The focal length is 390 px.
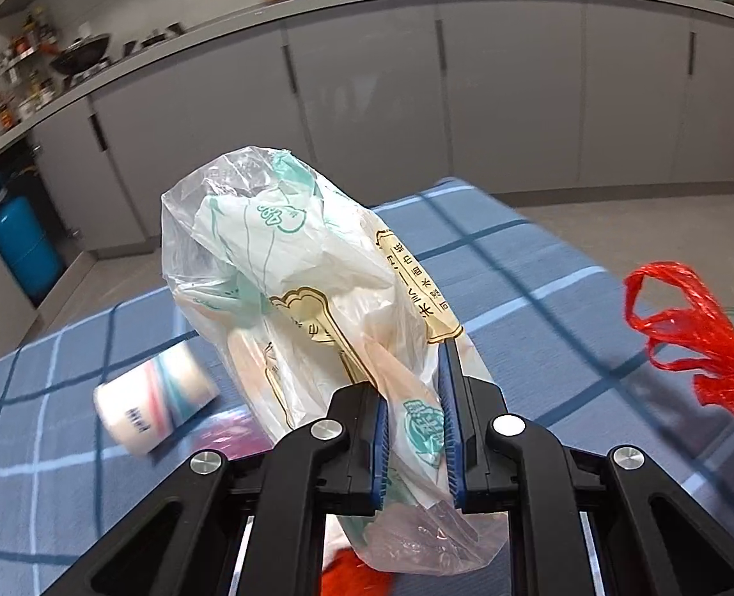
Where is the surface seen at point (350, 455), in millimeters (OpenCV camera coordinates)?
(-4, 31, 75)

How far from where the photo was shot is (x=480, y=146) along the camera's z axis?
1.10 m

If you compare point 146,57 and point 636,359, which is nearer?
point 636,359

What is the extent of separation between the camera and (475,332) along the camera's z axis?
1.030 ft

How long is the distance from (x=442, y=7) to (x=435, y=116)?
1.073ft

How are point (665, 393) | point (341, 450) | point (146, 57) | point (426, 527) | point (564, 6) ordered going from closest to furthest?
1. point (341, 450)
2. point (426, 527)
3. point (665, 393)
4. point (564, 6)
5. point (146, 57)

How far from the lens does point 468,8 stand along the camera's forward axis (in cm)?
81.1

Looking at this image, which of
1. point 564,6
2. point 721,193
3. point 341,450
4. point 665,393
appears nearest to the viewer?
point 341,450

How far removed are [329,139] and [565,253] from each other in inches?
37.21

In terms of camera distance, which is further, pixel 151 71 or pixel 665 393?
pixel 151 71

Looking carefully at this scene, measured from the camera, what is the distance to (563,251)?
1.181ft

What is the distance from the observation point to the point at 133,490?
10.06 inches

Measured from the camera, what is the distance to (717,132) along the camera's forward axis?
0.89 meters

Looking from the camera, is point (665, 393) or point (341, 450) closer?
point (341, 450)

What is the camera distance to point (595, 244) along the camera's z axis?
104.9cm

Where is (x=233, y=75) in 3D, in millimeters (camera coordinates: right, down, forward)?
(-420, -650, 1002)

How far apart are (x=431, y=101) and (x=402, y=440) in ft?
3.65

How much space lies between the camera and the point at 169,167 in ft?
4.06

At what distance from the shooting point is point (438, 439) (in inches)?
3.65

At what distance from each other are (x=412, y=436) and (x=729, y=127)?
63.71 inches

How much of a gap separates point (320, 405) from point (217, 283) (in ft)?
0.17

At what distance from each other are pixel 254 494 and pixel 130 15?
2141 millimetres

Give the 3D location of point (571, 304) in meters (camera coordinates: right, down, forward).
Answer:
(0.175, 0.009, 0.309)
